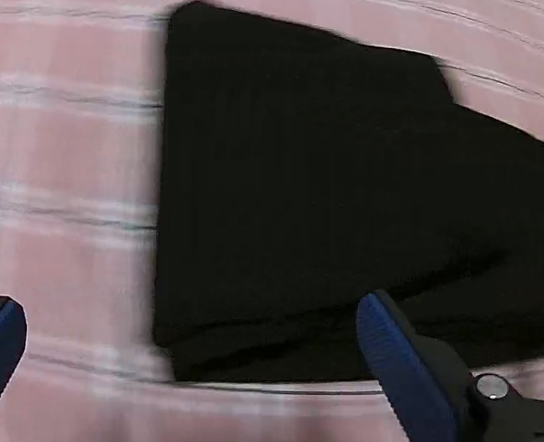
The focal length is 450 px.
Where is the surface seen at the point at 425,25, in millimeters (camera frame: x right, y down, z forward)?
(168, -196, 419)

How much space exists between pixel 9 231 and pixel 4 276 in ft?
0.099

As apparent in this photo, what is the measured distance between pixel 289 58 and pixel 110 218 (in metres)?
0.187

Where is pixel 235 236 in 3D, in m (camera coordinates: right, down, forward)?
(-0.022, 0.009, 0.273)

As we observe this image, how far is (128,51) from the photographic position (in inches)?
12.79

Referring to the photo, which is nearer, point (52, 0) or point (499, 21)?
point (52, 0)

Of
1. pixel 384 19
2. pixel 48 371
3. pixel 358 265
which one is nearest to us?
pixel 48 371

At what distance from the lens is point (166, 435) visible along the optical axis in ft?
0.747

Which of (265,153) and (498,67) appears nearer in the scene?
(265,153)

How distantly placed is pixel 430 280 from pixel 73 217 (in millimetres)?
238

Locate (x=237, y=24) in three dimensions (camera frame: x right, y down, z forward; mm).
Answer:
(-25, -160, 342)

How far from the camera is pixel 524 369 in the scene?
0.286 meters

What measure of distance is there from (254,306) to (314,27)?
246 millimetres

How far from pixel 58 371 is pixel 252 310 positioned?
118mm

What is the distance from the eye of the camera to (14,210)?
25.4 cm

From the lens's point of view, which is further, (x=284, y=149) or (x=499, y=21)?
(x=499, y=21)

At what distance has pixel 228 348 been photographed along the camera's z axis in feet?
0.804

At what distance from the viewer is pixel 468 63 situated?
0.411 m

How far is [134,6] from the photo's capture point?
0.346 m

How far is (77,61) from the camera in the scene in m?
0.311

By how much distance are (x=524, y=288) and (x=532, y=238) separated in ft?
0.156

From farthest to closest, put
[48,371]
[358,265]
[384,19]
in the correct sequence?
[384,19]
[358,265]
[48,371]

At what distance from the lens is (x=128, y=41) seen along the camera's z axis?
0.329 meters
